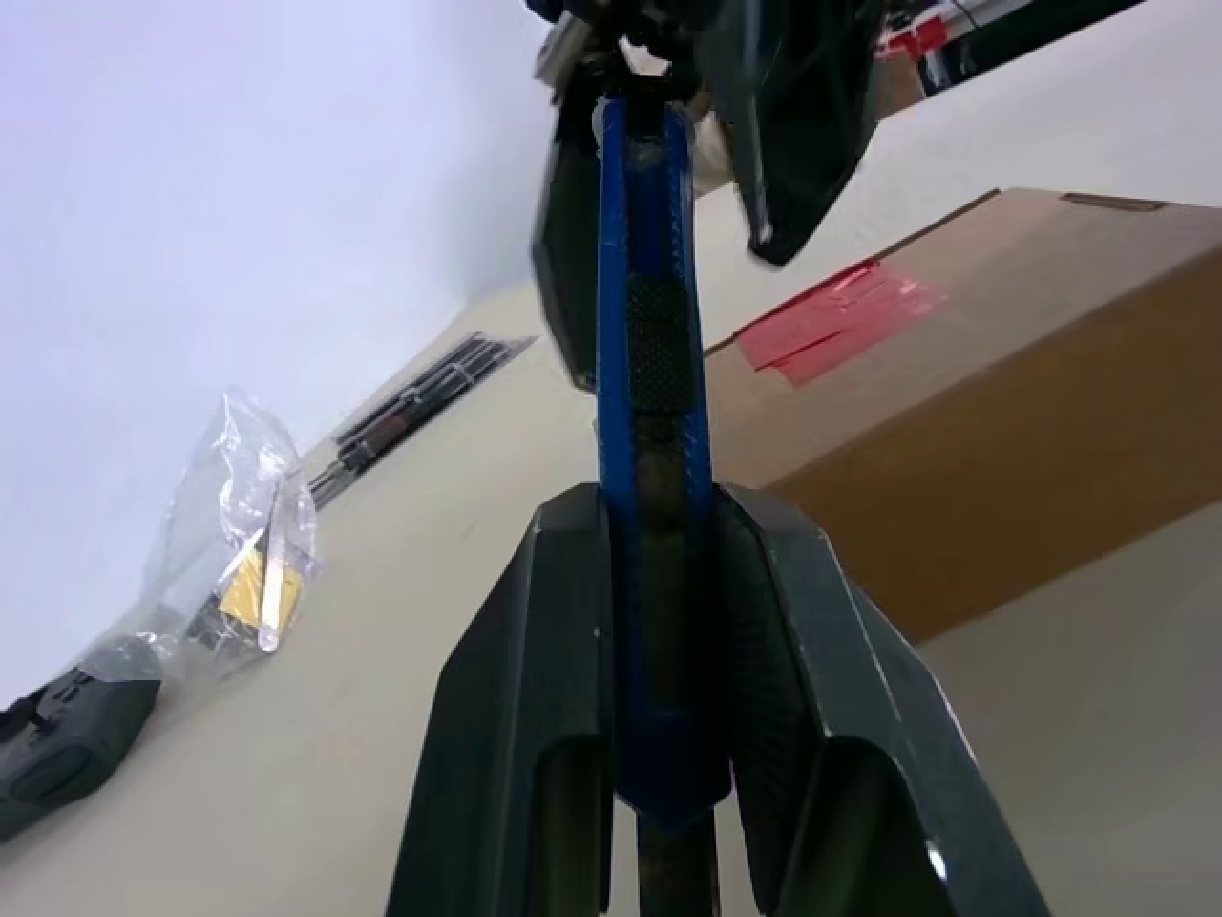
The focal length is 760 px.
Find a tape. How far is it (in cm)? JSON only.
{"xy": [829, 316], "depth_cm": 23.2}
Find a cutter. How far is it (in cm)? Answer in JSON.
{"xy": [638, 384], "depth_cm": 9.7}
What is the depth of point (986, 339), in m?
0.164
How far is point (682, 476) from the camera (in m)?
0.091
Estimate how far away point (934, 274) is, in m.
0.220
